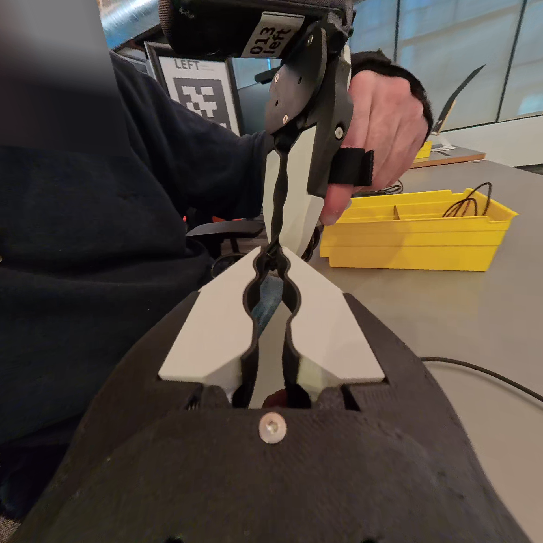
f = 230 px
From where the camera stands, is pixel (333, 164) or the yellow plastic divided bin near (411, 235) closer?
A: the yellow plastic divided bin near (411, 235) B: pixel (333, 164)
B
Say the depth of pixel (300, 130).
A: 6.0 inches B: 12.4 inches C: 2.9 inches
A
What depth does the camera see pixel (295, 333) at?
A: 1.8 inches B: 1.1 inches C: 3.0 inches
C
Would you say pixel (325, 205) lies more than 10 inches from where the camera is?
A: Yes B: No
B
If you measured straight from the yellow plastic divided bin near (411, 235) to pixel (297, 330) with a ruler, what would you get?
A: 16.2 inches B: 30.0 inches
A
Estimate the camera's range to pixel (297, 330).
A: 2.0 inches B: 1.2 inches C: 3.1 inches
C
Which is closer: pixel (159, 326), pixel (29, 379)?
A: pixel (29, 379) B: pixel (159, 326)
B
